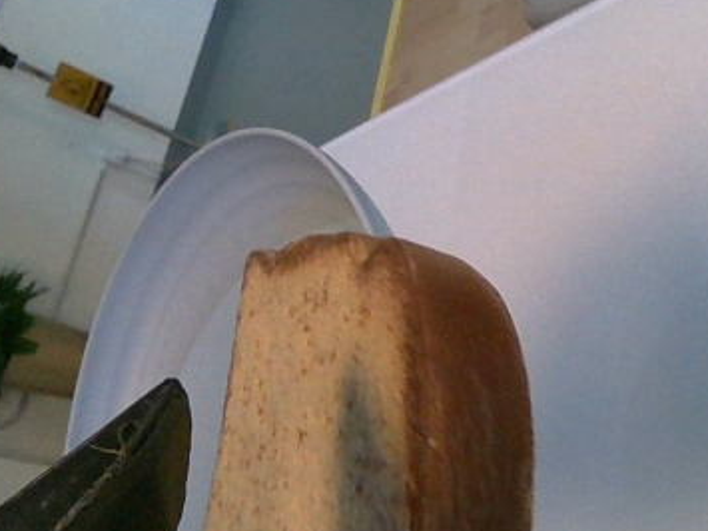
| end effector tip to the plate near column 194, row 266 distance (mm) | 217 |
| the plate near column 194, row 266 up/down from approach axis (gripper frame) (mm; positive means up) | -86 |
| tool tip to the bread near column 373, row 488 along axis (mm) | 11 |
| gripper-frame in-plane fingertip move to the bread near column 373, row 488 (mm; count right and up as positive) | (-20, -26) |
